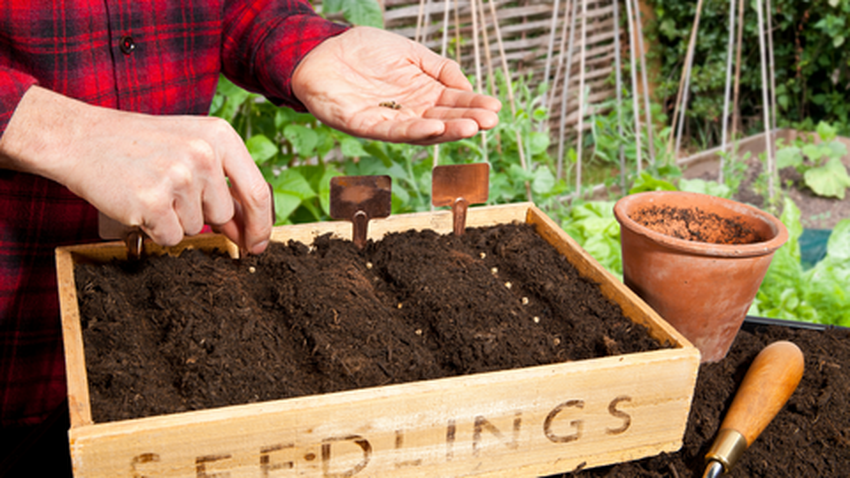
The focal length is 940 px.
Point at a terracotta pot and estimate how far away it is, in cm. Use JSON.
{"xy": [696, 268], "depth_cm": 74.1}
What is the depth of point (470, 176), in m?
0.85
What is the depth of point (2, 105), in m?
0.63
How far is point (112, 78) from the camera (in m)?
0.79
